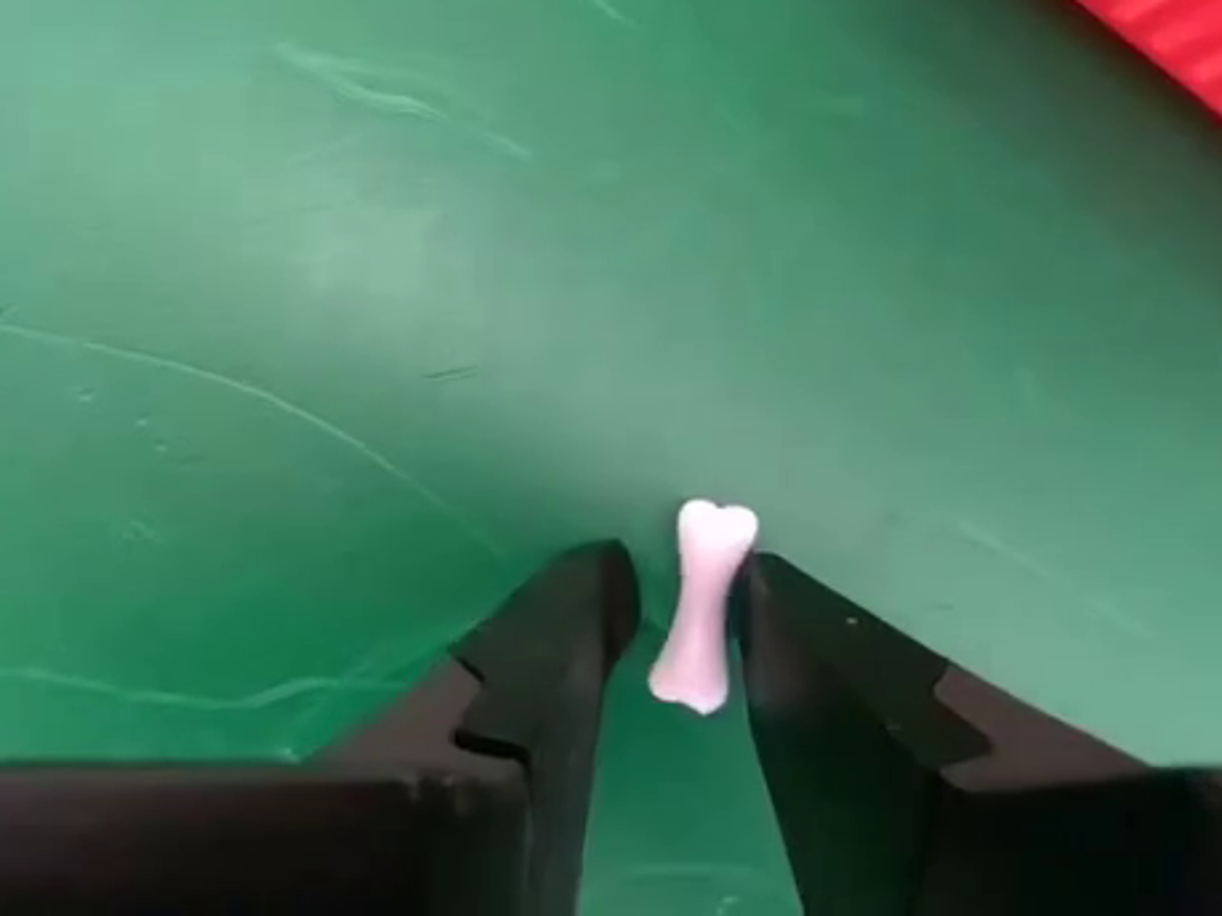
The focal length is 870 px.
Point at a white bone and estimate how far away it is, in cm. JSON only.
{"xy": [698, 605], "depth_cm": 9.4}
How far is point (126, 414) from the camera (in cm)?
8.6
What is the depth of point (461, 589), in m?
0.090
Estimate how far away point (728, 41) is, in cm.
9.5
